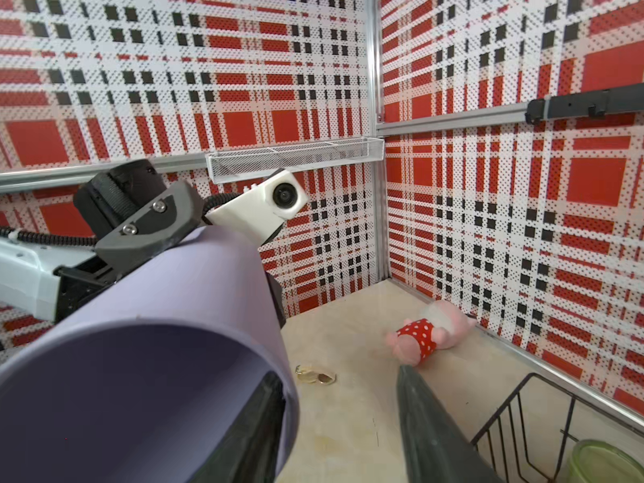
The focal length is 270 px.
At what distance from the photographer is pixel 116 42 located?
1.775 ft

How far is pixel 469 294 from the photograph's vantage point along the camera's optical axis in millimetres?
687

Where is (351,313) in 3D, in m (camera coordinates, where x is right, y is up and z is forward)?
(0.087, -0.187, 0.751)

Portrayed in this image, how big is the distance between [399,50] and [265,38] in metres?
0.34

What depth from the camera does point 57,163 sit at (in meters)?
0.55

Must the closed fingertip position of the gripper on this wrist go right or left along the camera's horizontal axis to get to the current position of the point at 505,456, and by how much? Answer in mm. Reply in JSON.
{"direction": "right", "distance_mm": 261}

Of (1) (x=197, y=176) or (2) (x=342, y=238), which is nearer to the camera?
(1) (x=197, y=176)

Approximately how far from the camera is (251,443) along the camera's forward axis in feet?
0.22

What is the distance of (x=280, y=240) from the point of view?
783 mm

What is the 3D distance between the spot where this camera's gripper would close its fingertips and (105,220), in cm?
26.3

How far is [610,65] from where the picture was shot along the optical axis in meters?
0.35

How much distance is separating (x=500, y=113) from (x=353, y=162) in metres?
0.35

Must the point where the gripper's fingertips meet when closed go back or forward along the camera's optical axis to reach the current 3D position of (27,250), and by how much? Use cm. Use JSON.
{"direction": "forward", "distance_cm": 17.2}

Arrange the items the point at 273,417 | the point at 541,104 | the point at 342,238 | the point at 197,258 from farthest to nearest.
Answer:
the point at 342,238, the point at 541,104, the point at 197,258, the point at 273,417

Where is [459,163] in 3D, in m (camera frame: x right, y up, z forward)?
(0.325, 0.172, 0.611)

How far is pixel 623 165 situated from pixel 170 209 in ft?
1.91

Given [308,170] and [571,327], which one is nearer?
[571,327]

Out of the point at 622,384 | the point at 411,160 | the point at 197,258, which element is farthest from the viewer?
the point at 411,160

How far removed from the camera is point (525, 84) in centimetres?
45.2

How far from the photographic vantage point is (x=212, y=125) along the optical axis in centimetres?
64.1

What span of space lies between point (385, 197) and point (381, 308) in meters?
0.34

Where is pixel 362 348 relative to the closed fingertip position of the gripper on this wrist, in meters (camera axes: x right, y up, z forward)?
(0.089, -0.181, 0.528)

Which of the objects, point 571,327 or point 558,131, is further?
point 571,327

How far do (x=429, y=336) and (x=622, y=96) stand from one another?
1.486 feet

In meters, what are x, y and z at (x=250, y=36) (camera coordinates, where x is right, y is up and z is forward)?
(-0.164, 0.447, 0.633)

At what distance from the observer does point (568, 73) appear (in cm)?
39.5

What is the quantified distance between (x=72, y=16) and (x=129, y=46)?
0.272 feet
